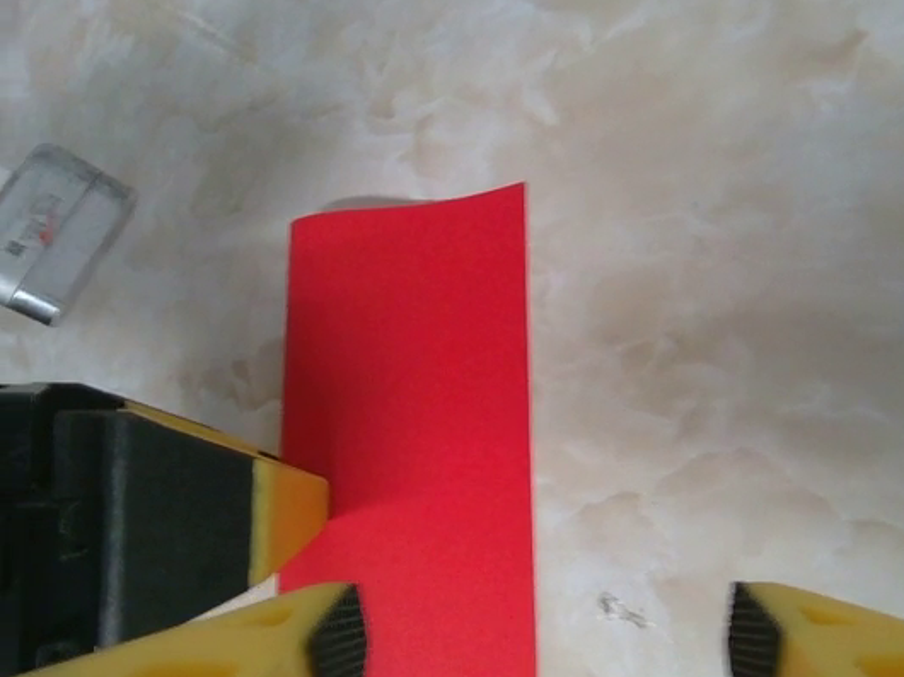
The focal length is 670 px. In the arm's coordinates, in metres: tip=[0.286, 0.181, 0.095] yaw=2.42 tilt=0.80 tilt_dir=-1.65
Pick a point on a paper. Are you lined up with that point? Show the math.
Paper: at (417, 423)
Where the gripper would land if it went straight down: (726, 552)
Gap right in the image ~ -0.098 m
Gap up in the image ~ 0.036 m
Image right, in the arm's axes = (cos(yaw), sin(yaw)) = (cos(2.42), sin(2.42)) = (-0.751, 0.661)
Image up, in the arm's axes = (-sin(yaw), cos(yaw)) = (-0.661, -0.751)
Move = gap right * image right + gap up * image up = -0.098 * (-0.751, 0.661) + 0.036 * (-0.661, -0.751) = (0.050, -0.092) m
New position = tip + move = (0.286, 0.181) + (0.050, -0.092) = (0.336, 0.089) m
Length of the move = sqrt(0.050**2 + (-0.092)**2) = 0.105 m
Lined up (within 0.02 m)? 0.105 >= 0.02, so no
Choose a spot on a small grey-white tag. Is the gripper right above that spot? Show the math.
Small grey-white tag: at (58, 227)
Where the gripper would land if it went straight down: (726, 552)
Gap right in the image ~ -0.139 m
Gap up in the image ~ 0.082 m
Image right, in the arm's axes = (cos(yaw), sin(yaw)) = (cos(2.42), sin(2.42)) = (-0.751, 0.661)
Image up, in the arm's axes = (-sin(yaw), cos(yaw)) = (-0.661, -0.751)
Move = gap right * image right + gap up * image up = -0.139 * (-0.751, 0.661) + 0.082 * (-0.661, -0.751) = (0.050, -0.153) m
New position = tip + move = (0.286, 0.181) + (0.050, -0.153) = (0.336, 0.028) m
Length of the move = sqrt(0.050**2 + (-0.153)**2) = 0.161 m
Lined up (within 0.02 m)? 0.161 >= 0.02, so no
